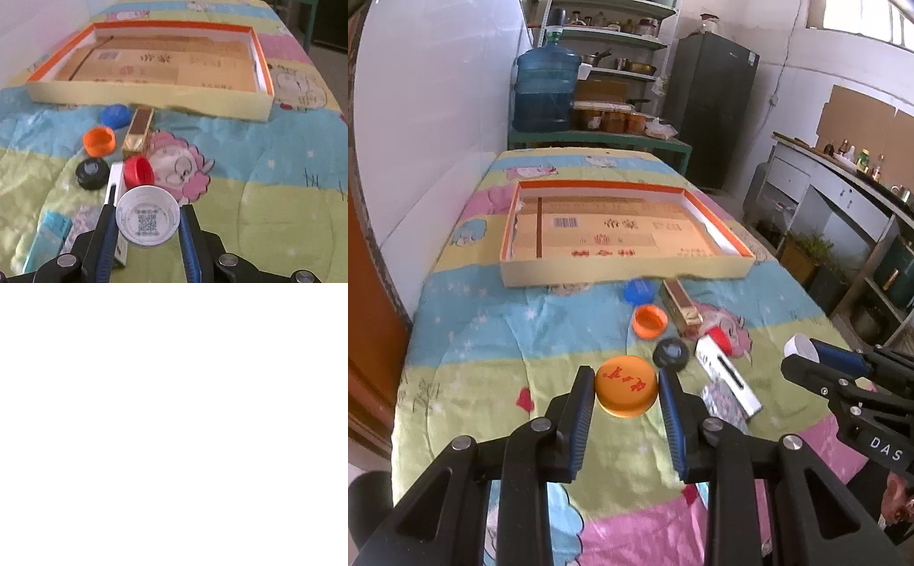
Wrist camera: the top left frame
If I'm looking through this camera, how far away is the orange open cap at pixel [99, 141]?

Around 24.1 centimeters.

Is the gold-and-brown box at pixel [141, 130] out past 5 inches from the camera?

Yes.

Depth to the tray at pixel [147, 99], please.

I'd say 26.9 centimeters.

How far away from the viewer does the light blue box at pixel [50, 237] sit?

Estimated at 15.9 centimeters.

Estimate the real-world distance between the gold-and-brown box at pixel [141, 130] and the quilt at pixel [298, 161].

That's roughly 15.3 centimeters.

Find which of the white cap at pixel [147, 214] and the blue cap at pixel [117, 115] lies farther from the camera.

That's the blue cap.

